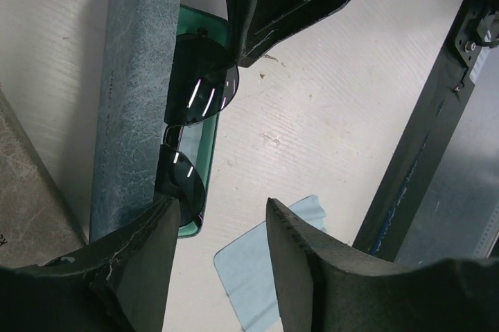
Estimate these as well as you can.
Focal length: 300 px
How far in front of the tool tip does the light blue cloth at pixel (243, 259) sit along the gripper's pointing direction, ignoring sideways offset in centimetres?

3.2 cm

In which direction and by how much should the end effector translate sideways to align with the light blue cloth in centimetres?

2.8 cm to the right

